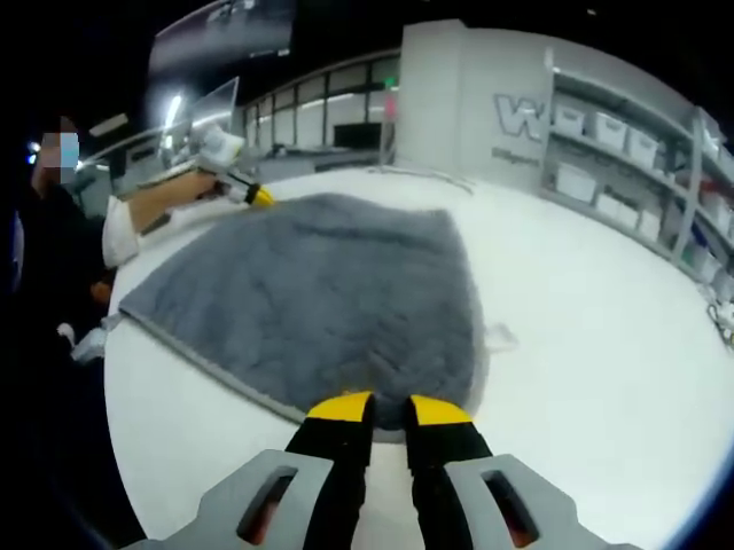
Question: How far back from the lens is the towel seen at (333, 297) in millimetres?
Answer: 168

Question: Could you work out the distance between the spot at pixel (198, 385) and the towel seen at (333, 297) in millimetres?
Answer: 115

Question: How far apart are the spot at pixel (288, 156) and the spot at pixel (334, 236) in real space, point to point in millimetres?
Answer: 2665

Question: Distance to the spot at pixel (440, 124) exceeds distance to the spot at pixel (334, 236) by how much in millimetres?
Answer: 2136

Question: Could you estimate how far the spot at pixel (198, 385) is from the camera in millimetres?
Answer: 115

